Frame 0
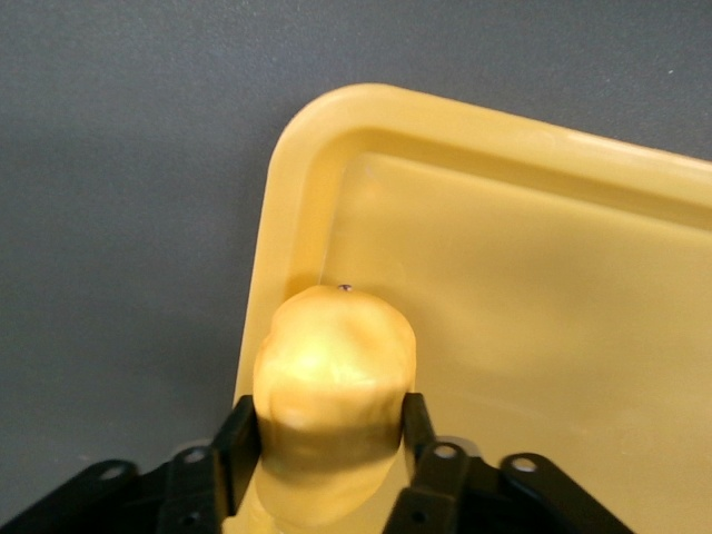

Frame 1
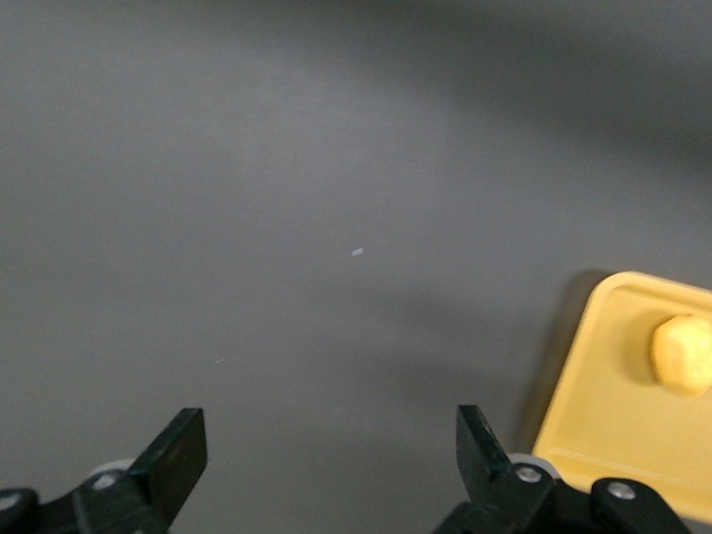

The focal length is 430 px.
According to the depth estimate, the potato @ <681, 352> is 47.2 cm from the camera.
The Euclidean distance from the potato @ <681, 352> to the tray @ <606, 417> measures 11.4 cm.
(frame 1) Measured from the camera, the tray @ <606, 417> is 51.8 cm away.
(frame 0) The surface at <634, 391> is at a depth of 20.0 cm.
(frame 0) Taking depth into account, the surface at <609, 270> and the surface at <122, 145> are 21.7 cm apart.
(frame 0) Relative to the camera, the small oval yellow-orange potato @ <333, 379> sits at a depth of 13.6 cm.
